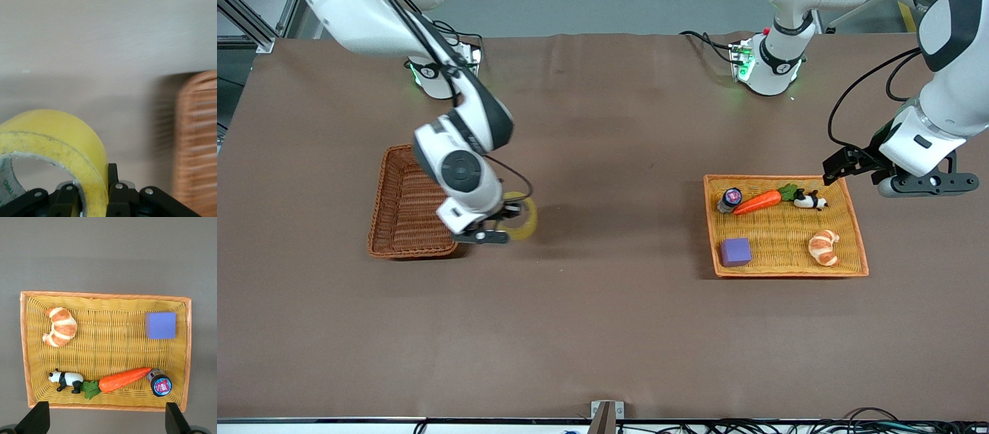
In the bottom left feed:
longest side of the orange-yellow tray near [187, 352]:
39.9 centimetres.
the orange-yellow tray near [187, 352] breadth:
27.9 centimetres.
